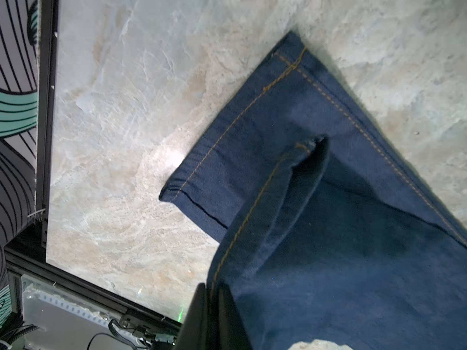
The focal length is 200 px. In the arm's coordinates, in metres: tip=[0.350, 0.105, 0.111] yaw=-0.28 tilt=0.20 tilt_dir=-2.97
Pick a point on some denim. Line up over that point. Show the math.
Denim: at (409, 280)
Going straight down, the gripper lands at: (227, 179)
Offset right in the picture: about 0.183 m
Offset up in the picture: about -0.083 m
Picture right, in the arm's axes = (cos(yaw), sin(yaw)) = (cos(-0.28), sin(-0.28)) = (0.961, -0.276)
Picture up, in the arm's axes = (-sin(yaw), cos(yaw)) = (0.276, 0.961)
Move = offset right * picture right + offset up * picture up = 0.183 * (0.961, -0.276) + (-0.083) * (0.276, 0.961) = (0.153, -0.130) m
Goal = tip + move = (0.350, 0.105) + (0.153, -0.130) = (0.503, -0.025) m
Length of the move = sqrt(0.153^2 + (-0.130)^2) = 0.201 m
Lined up already (within 0.02 m)? 0.201 >= 0.02, so no
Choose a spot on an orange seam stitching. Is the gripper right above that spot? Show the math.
Orange seam stitching: at (277, 54)
Going straight down, the gripper lands at: (227, 179)
Offset right in the picture: about 0.028 m
Offset up in the picture: about 0.091 m
Picture right, in the arm's axes = (cos(yaw), sin(yaw)) = (cos(-0.28), sin(-0.28)) = (0.961, -0.276)
Picture up, in the arm's axes = (-sin(yaw), cos(yaw)) = (0.276, 0.961)
Move = offset right * picture right + offset up * picture up = 0.028 * (0.961, -0.276) + 0.091 * (0.276, 0.961) = (0.052, 0.080) m
Goal = tip + move = (0.350, 0.105) + (0.052, 0.080) = (0.402, 0.185) m
Length of the move = sqrt(0.052^2 + 0.080^2) = 0.095 m
Lined up (within 0.02 m)? 0.095 >= 0.02, so no
